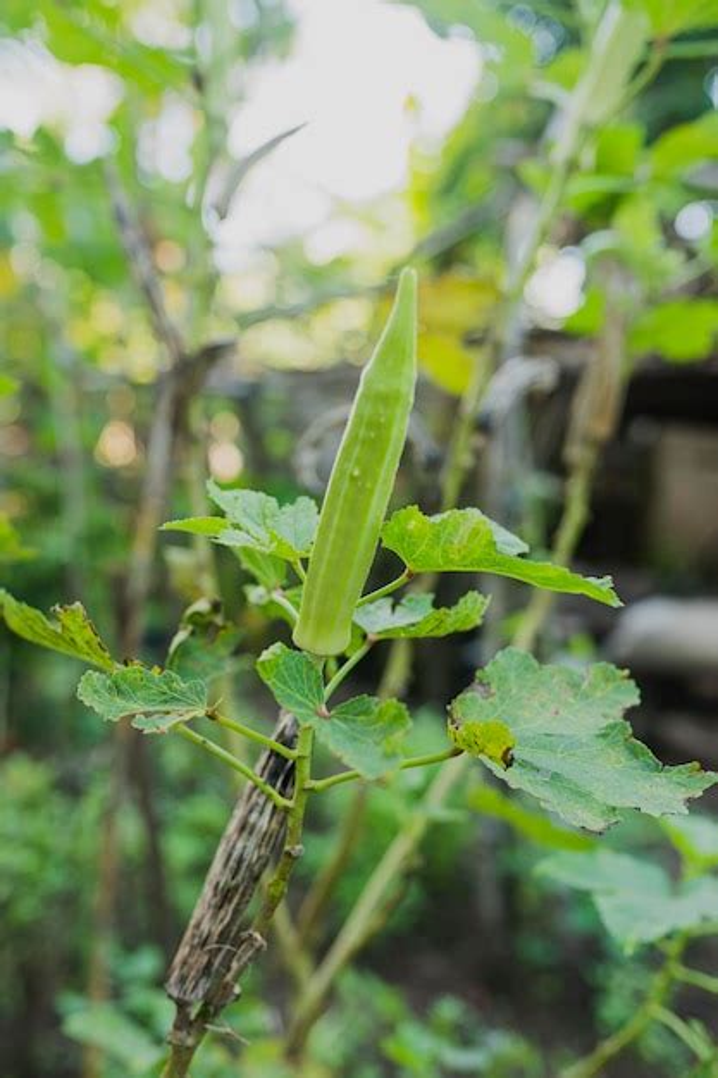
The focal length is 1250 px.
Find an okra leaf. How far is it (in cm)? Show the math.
Pixel: (574, 741)
Edge pixels: (477, 682), (684, 810)
Span in the image = sqrt((684 - 477)**2 + (810 - 682)**2) = 243 px
Real span ~ 8.9 cm
Distance from the camera = focal length * real span / span in the image = 1250 * 8.9 / 243 = 45.8 cm
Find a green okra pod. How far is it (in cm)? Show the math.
Pixel: (360, 483)
Edge pixels: (315, 651), (415, 276)
Span in the image = sqrt((415 - 315)**2 + (651 - 276)**2) = 388 px
Real span ~ 14.6 cm
Distance from the camera = focal length * real span / span in the image = 1250 * 14.6 / 388 = 47.0 cm
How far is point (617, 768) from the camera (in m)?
0.449
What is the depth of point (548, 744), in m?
0.460
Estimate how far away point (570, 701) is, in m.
0.474
